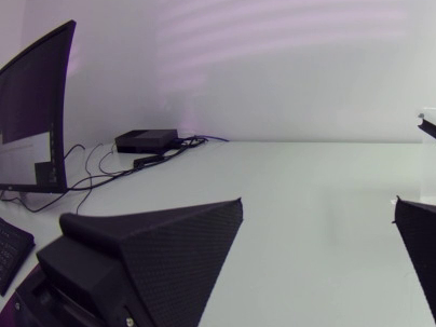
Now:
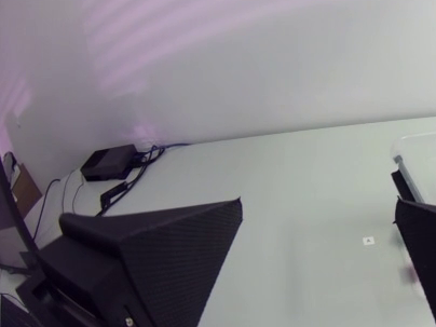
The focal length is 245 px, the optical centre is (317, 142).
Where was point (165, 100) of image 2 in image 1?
[216, 98]
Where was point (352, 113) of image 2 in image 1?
[374, 133]
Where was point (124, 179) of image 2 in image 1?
[161, 154]
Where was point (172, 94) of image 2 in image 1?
[223, 93]
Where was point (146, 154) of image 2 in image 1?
[186, 140]
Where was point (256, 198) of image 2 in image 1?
[293, 174]
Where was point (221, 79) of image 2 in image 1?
[271, 87]
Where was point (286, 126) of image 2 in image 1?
[318, 138]
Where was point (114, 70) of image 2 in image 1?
[175, 61]
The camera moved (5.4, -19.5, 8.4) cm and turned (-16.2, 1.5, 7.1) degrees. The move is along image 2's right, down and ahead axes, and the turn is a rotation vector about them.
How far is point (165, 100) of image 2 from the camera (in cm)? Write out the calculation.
In image 1: (216, 98)
Lens distortion: too large to triangulate
Depth by eye ≈ 62.2 cm
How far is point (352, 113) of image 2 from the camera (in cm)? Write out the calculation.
In image 1: (374, 133)
Lens distortion: small
Corrected for the turn = (374, 133) rotated by (16.2, -1.5, -7.1) degrees = (364, 54)
Disparity in y = 54 − 113 = -59 px
Pixels from centre = 54 − 142 = -88 px
Depth = (focal length × move down − pixels from centre × move ahead) / disparity = (245 × (-19.5) − (-88) × 8.4) / (-59) = (-4777.5 − (-739.2)) / (-59) = -4038.3 / (-59) = 68.4 cm
